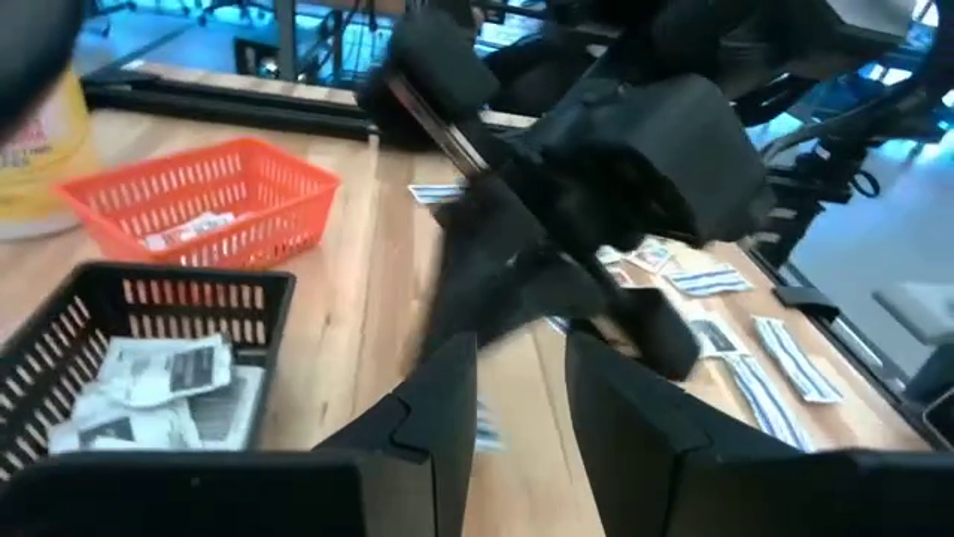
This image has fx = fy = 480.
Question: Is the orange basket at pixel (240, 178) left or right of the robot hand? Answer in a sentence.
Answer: With the gripper as reference, the orange basket at pixel (240, 178) sits to the left.

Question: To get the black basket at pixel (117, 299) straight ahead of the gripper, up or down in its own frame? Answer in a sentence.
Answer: In the end effector's frame, the vertical direction toward the black basket at pixel (117, 299) is down.

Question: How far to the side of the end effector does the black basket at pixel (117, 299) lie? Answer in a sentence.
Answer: Relative to the jaws, the side-to-side position of the black basket at pixel (117, 299) is 22 centimeters left.

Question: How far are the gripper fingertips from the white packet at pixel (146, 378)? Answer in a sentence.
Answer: The straight-line distance between the gripper tips and the white packet at pixel (146, 378) is 24 centimeters.

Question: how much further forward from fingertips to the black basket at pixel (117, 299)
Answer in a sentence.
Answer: Along the tool axis, the black basket at pixel (117, 299) sits beyond the tool tip by 15 centimeters.

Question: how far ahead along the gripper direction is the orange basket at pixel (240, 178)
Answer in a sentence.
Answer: Measured along the approach axis, the fingertips are short of the orange basket at pixel (240, 178) by 33 centimeters.

